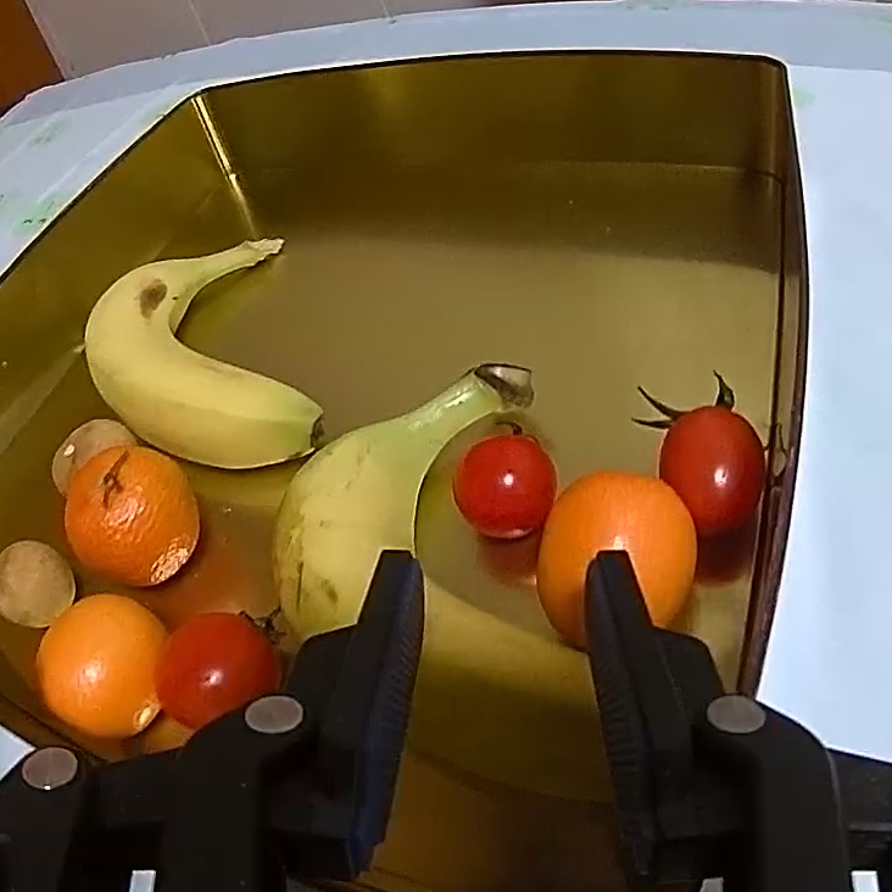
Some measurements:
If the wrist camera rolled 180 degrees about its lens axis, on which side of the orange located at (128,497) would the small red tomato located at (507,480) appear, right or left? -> left
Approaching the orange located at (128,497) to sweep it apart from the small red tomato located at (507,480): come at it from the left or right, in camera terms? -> right
